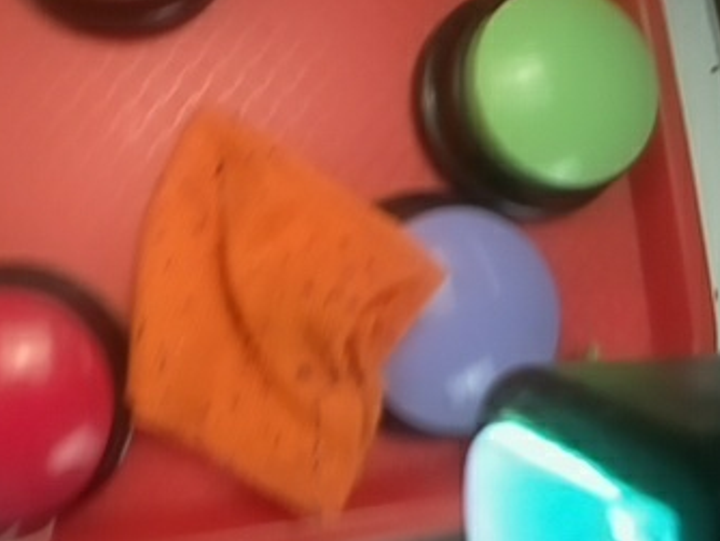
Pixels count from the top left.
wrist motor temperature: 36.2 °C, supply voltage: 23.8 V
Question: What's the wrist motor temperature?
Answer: The wrist motor temperature is 36.2 °C.

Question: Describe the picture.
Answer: A blurry close-up shows an orange cloth in a red tray among round, domed, button-like objects in green, purple and red, with a dark object with a glowing teal face at the lower right.

Question: How far is the orange cloth at (274, 313) from me, looking through this camera (mm)?
Answer: 218

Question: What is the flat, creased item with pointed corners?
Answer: An orange cloth

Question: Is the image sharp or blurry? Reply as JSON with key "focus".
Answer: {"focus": "blurry"}

Question: How far does pixel (509, 197) lie from the point of view of this shot (mm)?
Answer: 269

